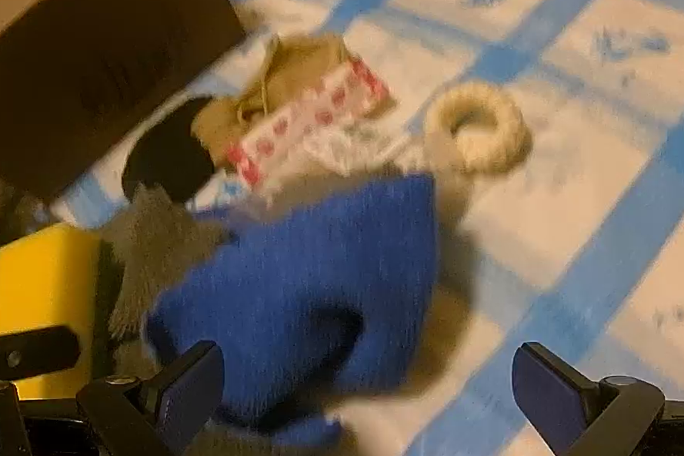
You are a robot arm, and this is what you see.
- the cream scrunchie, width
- approx. 4.9 cm
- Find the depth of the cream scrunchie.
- approx. 26.2 cm
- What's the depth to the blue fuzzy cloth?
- approx. 19.0 cm
